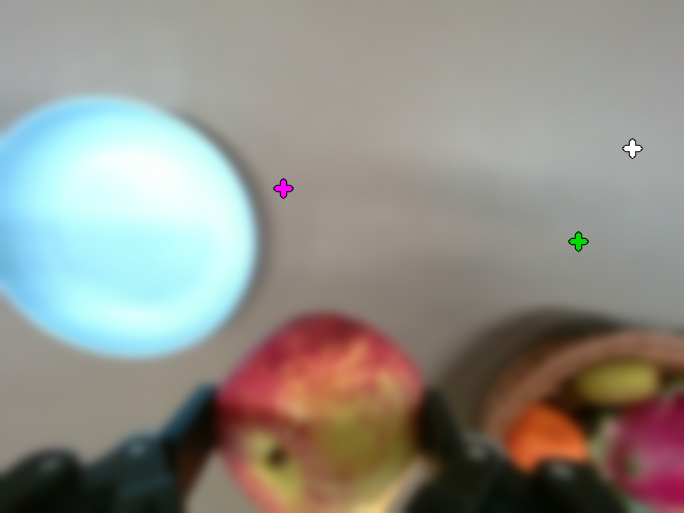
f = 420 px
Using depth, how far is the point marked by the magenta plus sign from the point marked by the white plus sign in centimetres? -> 30.6cm.
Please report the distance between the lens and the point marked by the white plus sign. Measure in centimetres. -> 36.1cm.
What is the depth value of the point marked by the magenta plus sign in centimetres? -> 33.9cm.
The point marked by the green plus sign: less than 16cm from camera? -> Nope.
